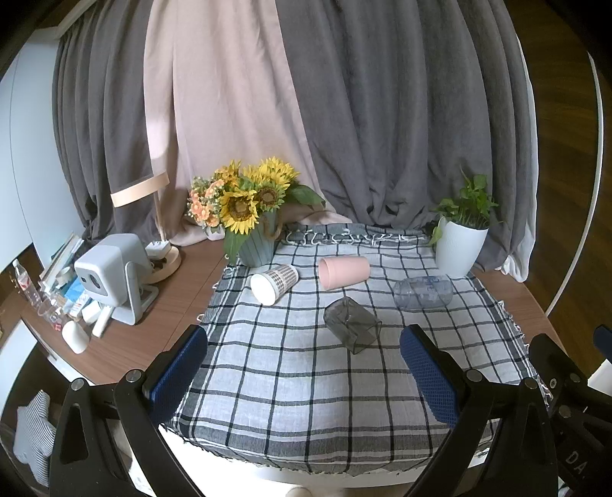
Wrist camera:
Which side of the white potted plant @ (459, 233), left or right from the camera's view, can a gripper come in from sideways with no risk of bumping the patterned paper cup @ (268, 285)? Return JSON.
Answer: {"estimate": "right"}
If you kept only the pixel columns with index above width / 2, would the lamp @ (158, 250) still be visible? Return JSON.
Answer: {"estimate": "no"}
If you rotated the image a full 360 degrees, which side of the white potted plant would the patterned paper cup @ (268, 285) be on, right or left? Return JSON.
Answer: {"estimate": "left"}
